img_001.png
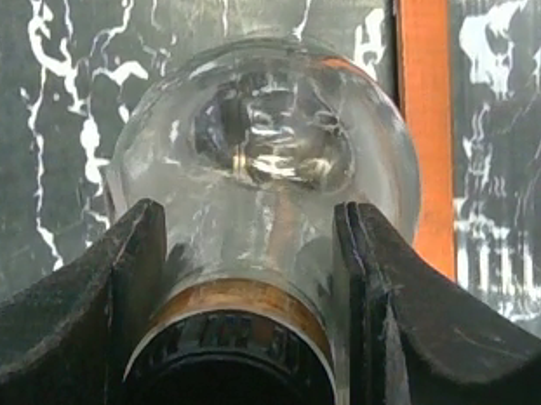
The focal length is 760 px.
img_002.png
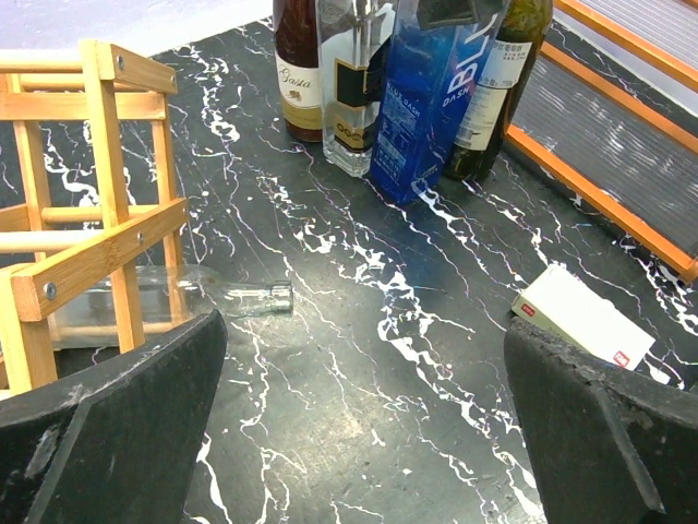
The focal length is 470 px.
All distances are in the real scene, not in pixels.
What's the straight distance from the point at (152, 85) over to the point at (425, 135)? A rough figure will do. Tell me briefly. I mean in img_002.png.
Best guess: 0.23 m.

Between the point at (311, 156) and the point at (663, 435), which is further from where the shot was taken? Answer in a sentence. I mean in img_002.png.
The more distant is the point at (311, 156).

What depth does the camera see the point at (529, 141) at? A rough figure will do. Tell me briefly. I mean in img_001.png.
Roughly 0.34 m from the viewpoint.

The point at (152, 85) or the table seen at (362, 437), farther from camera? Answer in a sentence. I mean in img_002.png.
The table seen at (362, 437) is further away.

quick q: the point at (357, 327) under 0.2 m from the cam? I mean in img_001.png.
yes

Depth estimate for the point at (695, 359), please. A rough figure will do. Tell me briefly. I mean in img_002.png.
About 0.43 m from the camera.

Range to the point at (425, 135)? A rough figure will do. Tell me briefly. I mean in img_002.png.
0.44 m from the camera.

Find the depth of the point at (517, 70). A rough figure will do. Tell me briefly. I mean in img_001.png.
Approximately 0.33 m.

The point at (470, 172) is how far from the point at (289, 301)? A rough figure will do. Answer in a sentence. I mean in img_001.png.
My estimate is 0.24 m.

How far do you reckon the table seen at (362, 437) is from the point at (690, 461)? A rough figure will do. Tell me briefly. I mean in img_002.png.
Roughly 0.35 m.

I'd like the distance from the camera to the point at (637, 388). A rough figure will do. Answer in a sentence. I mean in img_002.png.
It's 0.09 m away.

